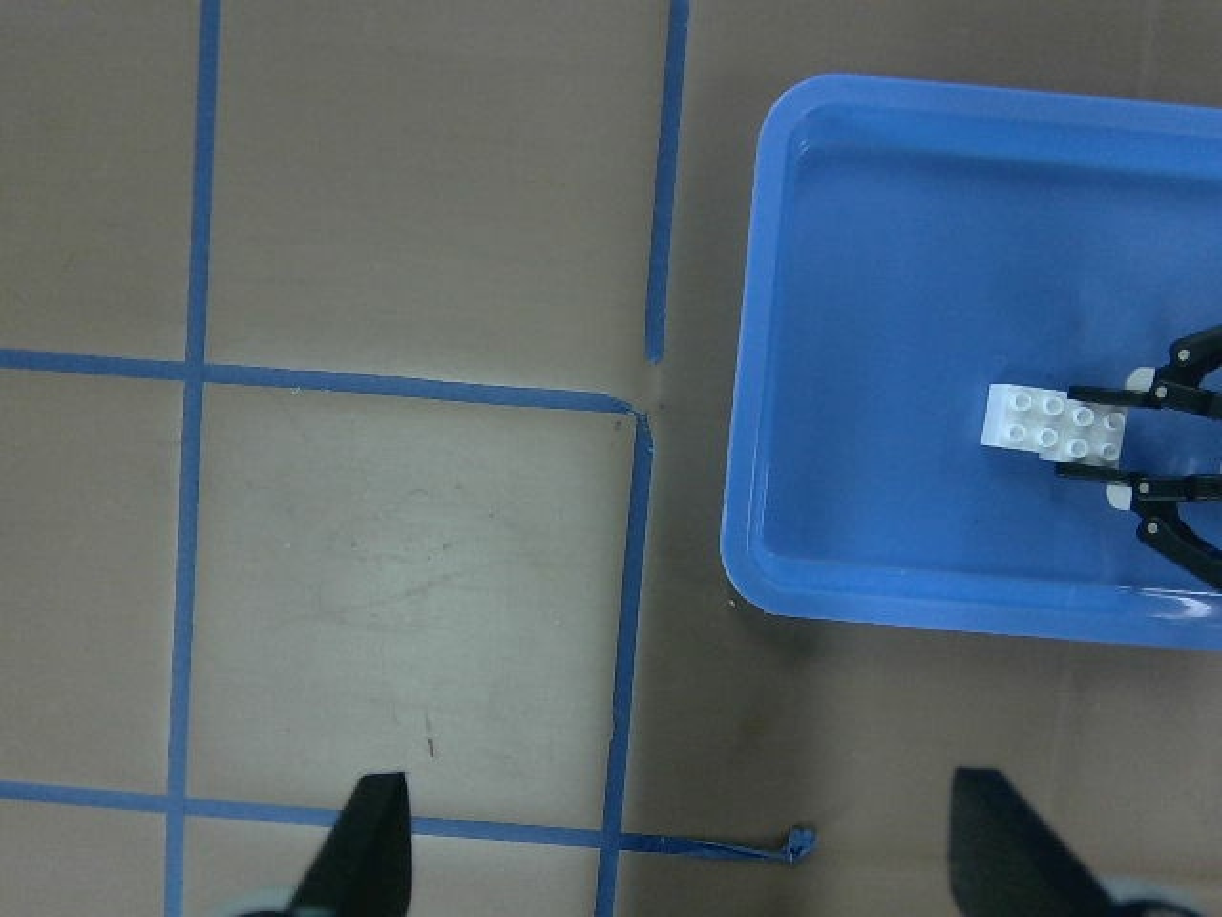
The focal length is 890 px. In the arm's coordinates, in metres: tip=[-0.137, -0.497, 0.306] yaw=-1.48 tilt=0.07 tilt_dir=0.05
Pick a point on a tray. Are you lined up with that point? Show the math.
Tray: at (764, 383)
Going straight down, the gripper lands at: (642, 546)
Error right in the image ≈ 0.061 m
Error up in the image ≈ 0.085 m
Image right, in the arm's axes = (cos(yaw), sin(yaw)) = (cos(-1.48), sin(-1.48)) = (0.091, -0.996)
Image up, in the arm's axes = (-sin(yaw), cos(yaw)) = (0.996, 0.091)
Move = error right · image right + error up · image up = 0.061 · (0.091, -0.996) + 0.085 · (0.996, 0.091) = (0.090, -0.053) m
Goal = tip + move = (-0.137, -0.497) + (0.090, -0.053) = (-0.047, -0.550) m
Distance to move = √(0.090² + (-0.053)²) = 0.104 m
Lined up (within 0.02 m)? 0.104 ≥ 0.02, so no
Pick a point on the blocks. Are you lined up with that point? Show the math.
Blocks: at (1054, 426)
Going straight down, the gripper lands at: (642, 546)
Error right in the image ≈ 0.209 m
Error up in the image ≈ 0.060 m
Image right, in the arm's axes = (cos(yaw), sin(yaw)) = (cos(-1.48), sin(-1.48)) = (0.091, -0.996)
Image up, in the arm's axes = (-sin(yaw), cos(yaw)) = (0.996, 0.091)
Move = error right · image right + error up · image up = 0.209 · (0.091, -0.996) + 0.060 · (0.996, 0.091) = (0.079, -0.203) m
Goal = tip + move = (-0.137, -0.497) + (0.079, -0.203) = (-0.058, -0.700) m
Distance to move = √(0.079² + (-0.203)²) = 0.218 m
Lined up (within 0.02 m)? 0.218 ≥ 0.02, so no
